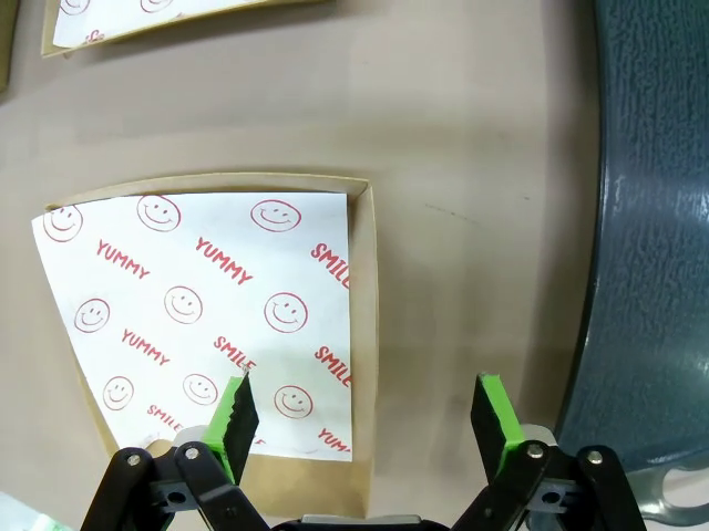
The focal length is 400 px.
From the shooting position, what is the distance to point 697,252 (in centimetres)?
13.5

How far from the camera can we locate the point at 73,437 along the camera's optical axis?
20.2cm

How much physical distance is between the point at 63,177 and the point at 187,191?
0.084 m

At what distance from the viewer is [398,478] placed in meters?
0.186

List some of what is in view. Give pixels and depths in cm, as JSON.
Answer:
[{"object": "box wall", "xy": [366, 288], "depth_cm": 15.9}, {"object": "printed liner", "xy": [201, 300], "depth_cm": 16.1}]

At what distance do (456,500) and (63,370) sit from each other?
234 millimetres

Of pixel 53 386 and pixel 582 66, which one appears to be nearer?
pixel 582 66

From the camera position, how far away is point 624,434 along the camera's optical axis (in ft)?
0.534

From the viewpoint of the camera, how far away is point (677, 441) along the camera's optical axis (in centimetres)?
16.4

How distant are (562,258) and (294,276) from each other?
10.9 centimetres

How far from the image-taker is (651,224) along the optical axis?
0.134 metres

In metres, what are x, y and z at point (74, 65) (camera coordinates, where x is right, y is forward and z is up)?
(-0.133, 0.138, 0.099)

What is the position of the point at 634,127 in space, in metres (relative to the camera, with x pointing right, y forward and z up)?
(0.110, 0.125, 0.058)

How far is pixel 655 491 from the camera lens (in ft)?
0.536

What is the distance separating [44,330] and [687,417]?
1.206ft

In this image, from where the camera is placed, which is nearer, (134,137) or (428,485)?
(134,137)

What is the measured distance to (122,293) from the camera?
0.492 feet

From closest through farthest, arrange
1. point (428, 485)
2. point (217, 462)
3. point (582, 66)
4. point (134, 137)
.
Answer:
1. point (217, 462)
2. point (582, 66)
3. point (134, 137)
4. point (428, 485)
